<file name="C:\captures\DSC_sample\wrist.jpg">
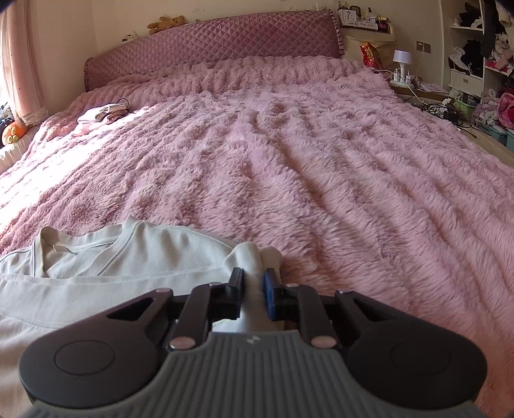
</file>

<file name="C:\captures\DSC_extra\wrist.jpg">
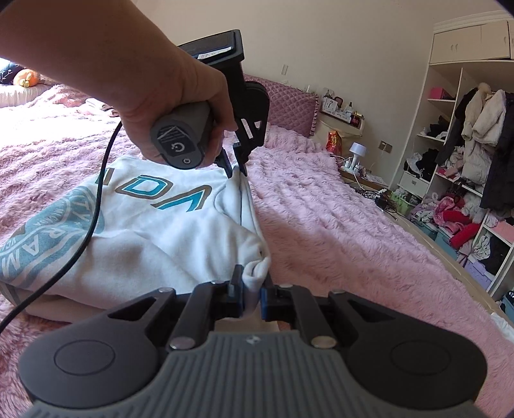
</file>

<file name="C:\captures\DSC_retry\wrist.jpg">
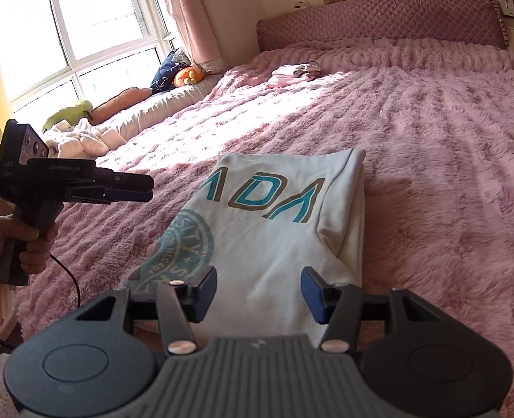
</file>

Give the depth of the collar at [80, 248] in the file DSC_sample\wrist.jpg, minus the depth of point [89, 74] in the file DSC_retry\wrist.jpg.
-1.313 meters

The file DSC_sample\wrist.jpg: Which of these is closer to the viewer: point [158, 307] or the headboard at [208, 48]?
point [158, 307]

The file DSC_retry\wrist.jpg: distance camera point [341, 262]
0.196 meters

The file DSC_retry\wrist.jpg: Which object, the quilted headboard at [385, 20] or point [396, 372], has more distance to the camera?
the quilted headboard at [385, 20]

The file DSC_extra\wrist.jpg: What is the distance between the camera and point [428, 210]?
1.785 meters

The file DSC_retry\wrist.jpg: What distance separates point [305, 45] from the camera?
1.719 meters

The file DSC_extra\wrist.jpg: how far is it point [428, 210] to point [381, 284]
2.080 meters

